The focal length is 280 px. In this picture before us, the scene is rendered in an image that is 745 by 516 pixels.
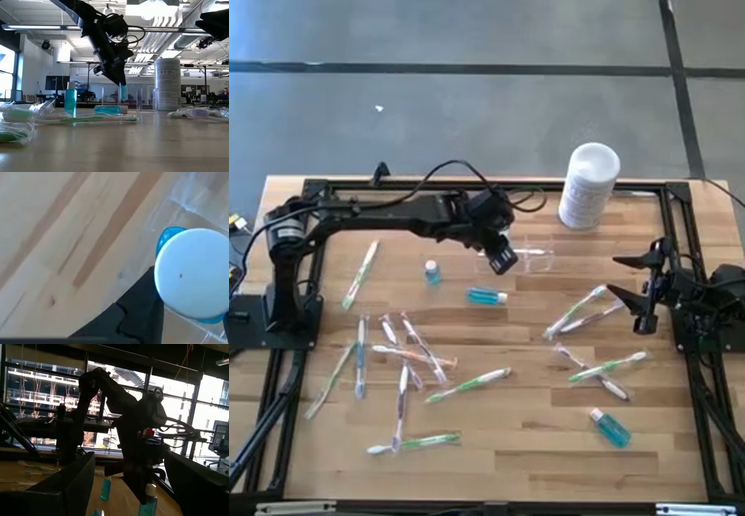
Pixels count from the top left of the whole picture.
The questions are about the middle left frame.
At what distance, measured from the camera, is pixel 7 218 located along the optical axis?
0.669 ft

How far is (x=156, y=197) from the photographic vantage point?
0.626ft

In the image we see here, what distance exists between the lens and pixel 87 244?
0.194 m

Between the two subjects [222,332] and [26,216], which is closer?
[222,332]

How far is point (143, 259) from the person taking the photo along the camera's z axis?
0.187m

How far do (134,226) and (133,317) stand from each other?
127mm

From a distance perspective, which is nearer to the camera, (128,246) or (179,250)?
(179,250)

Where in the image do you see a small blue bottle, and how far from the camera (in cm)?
[199, 274], 6.9 cm

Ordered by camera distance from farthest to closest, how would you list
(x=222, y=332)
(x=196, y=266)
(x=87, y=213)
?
(x=87, y=213), (x=222, y=332), (x=196, y=266)

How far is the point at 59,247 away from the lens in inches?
7.74

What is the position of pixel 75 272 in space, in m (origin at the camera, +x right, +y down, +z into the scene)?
(-0.024, 0.009, 0.193)

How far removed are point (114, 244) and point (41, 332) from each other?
7.2cm

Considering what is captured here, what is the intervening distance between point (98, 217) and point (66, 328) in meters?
0.075

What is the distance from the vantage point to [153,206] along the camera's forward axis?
0.190 metres

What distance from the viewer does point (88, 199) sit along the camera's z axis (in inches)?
7.79

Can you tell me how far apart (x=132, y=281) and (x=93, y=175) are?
7.9 centimetres

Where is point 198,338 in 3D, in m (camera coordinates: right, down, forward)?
(0.053, 0.051, 0.175)

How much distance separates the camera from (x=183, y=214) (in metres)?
0.187
